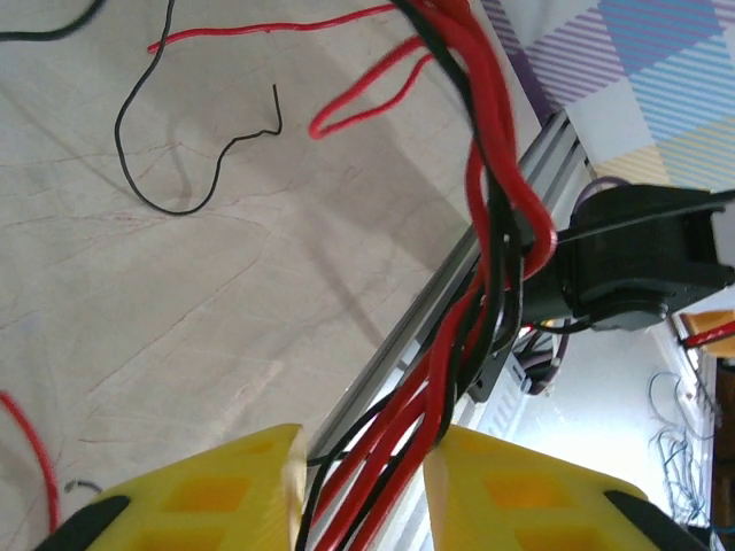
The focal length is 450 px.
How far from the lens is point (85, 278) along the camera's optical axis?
0.604 ft

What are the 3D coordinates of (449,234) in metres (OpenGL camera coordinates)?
(0.070, 0.033, -0.355)

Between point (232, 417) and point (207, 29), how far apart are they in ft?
0.675

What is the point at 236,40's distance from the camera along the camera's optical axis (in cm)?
25.5

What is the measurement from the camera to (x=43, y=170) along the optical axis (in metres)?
0.181

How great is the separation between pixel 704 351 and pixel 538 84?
588mm

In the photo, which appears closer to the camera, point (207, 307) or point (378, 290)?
point (207, 307)

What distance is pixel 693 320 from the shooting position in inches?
27.30

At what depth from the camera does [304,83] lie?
0.284m

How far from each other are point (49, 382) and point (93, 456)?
0.109 feet

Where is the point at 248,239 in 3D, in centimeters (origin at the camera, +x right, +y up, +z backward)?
(-5.9, 2.0, -23.7)

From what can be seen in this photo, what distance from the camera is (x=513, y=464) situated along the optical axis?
0.072m

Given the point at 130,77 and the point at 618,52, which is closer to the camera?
the point at 130,77

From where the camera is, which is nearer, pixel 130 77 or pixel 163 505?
pixel 163 505

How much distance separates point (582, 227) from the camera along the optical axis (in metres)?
0.287

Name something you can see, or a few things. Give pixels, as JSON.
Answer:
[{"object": "loose black wire", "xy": [183, 212]}]

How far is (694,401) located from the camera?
0.695 m

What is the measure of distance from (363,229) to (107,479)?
191mm
